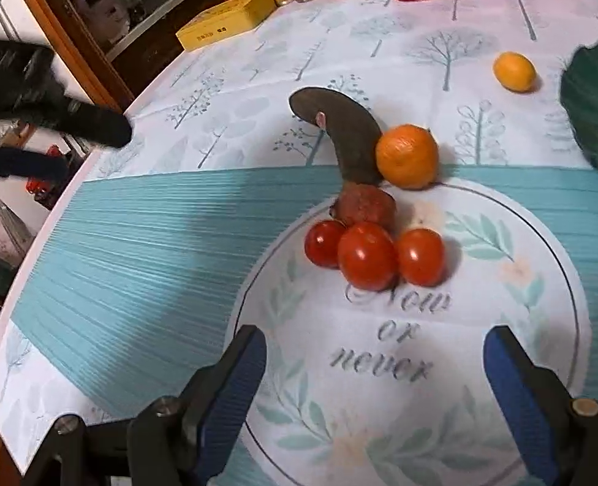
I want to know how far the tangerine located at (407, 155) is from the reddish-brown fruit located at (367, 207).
40mm.

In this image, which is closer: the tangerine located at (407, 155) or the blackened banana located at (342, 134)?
The tangerine.

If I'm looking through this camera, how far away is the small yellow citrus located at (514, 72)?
227mm.

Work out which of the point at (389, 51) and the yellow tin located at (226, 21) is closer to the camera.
The point at (389, 51).

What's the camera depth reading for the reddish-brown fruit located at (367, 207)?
202mm.

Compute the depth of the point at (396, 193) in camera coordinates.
234mm.

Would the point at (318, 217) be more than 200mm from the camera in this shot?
Yes.

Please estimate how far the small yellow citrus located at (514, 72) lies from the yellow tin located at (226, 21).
530mm.

